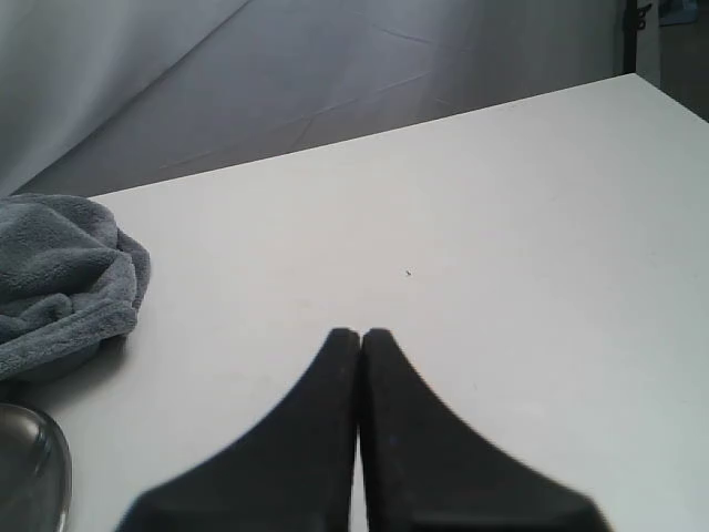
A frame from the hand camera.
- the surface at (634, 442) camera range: 28.2cm
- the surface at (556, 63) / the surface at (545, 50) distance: 3.7cm
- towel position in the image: (60, 276)
